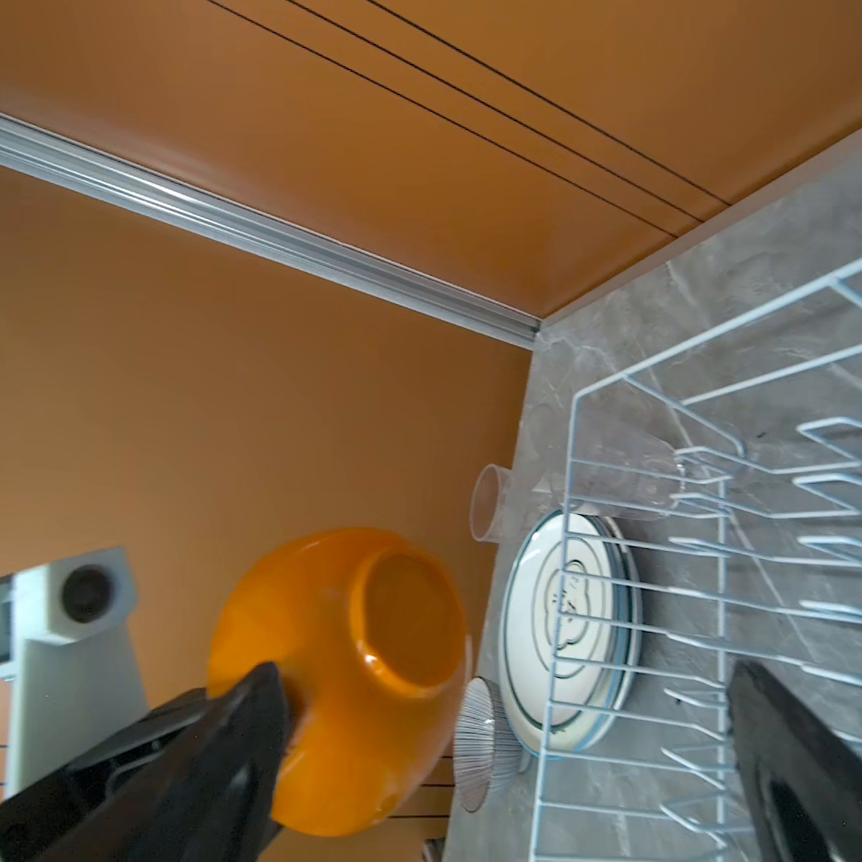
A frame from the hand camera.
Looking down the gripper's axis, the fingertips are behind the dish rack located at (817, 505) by 188 mm.
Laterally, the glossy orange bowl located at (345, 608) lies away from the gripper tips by 58 mm left.
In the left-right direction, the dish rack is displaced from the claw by 198 mm right.
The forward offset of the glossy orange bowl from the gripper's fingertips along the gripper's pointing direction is 75 mm.
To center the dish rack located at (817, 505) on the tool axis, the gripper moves 198 mm right and 108 mm down.
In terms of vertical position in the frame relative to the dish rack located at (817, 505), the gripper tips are further down.
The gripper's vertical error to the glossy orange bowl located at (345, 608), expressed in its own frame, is 63 mm down.
